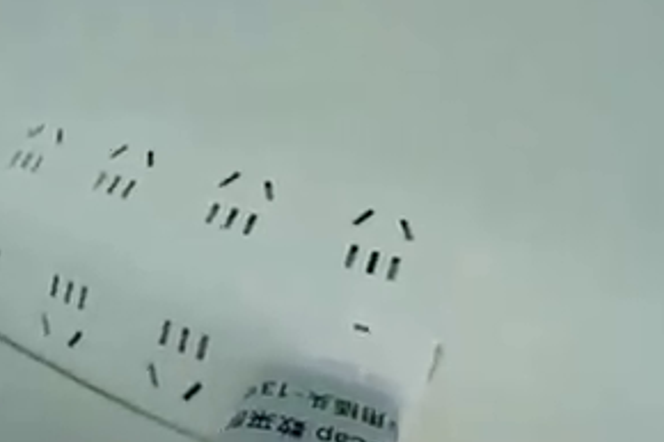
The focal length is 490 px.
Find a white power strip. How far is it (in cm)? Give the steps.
Location: (129, 255)
Edge pixels: (142, 410), (231, 150)
Size in the image = √((231 − 142)² + (410 − 150)²) = 275 px
Real size ≈ 9.1 cm
Distance = focal length × real size / size in the image = 490 × 9.1 / 275 = 16.2 cm
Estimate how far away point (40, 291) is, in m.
0.154
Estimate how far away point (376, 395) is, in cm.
10.6
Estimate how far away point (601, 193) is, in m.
0.177
